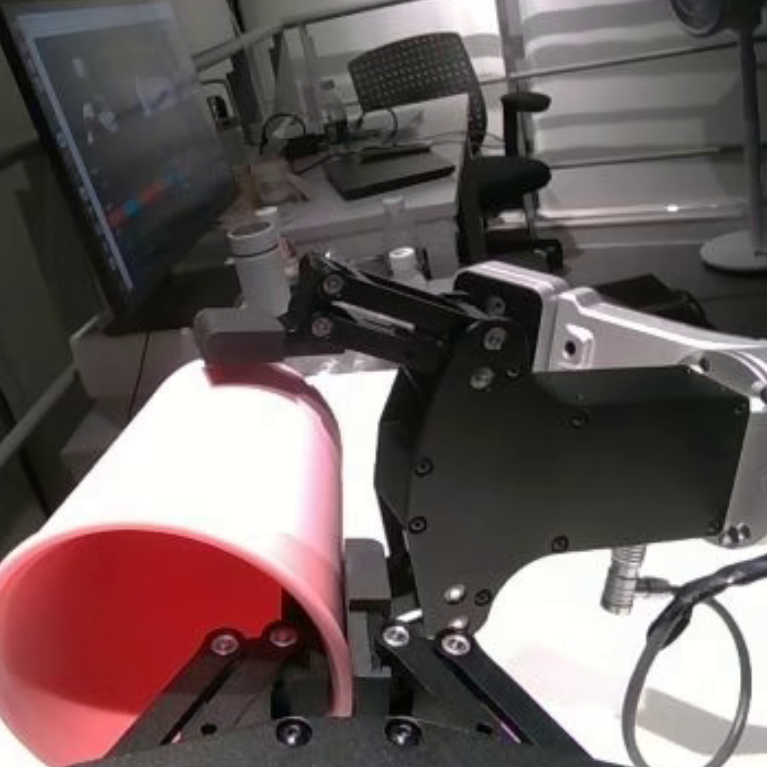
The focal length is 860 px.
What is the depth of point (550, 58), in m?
2.924
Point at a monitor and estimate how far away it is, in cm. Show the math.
Location: (102, 64)
Endpoints: (76, 1), (182, 257)
Apparent size = √((182 - 76)² + (257 - 1)²) = 277 px
Real size ≈ 36.4 cm
Depth = focal length × real size / apparent size = 860 × 36.4 / 277 = 113.0 cm
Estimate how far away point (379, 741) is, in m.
0.105
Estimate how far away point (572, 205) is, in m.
3.121
